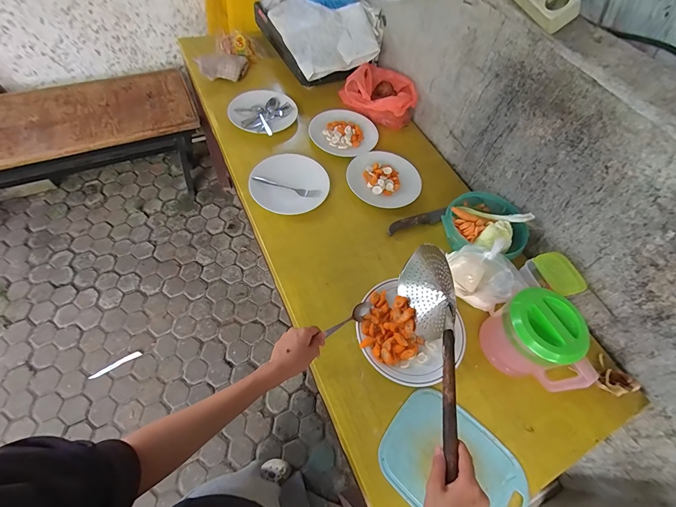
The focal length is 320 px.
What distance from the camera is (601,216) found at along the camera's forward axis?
65.6 cm

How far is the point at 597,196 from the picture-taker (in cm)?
64.9

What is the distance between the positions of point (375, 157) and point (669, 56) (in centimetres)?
60.4

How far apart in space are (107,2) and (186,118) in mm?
521

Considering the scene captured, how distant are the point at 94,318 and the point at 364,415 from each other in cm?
142.1

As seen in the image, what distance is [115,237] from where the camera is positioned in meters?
1.69

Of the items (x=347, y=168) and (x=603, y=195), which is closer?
(x=603, y=195)

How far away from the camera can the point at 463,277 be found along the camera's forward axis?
70.4 cm

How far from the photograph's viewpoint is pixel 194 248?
1.69 metres

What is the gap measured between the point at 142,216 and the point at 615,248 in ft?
6.51

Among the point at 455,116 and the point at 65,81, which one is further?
the point at 65,81

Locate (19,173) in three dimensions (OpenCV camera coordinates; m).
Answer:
(-1.344, -0.336, 1.362)

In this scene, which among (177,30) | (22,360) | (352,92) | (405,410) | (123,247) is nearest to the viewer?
(405,410)

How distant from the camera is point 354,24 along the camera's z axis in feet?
3.44

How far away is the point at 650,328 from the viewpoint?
2.122 feet

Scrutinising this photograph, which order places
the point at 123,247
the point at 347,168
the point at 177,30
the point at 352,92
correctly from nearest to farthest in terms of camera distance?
the point at 347,168
the point at 352,92
the point at 177,30
the point at 123,247

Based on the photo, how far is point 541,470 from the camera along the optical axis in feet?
1.92

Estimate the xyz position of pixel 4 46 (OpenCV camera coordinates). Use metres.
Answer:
(-1.358, -0.846, 1.316)

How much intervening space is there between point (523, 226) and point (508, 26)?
43.9 cm

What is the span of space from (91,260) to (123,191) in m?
0.45

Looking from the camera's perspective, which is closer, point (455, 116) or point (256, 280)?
point (455, 116)

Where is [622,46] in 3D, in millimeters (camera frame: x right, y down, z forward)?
(499, -364, 566)

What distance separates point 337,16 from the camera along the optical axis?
1.08 meters
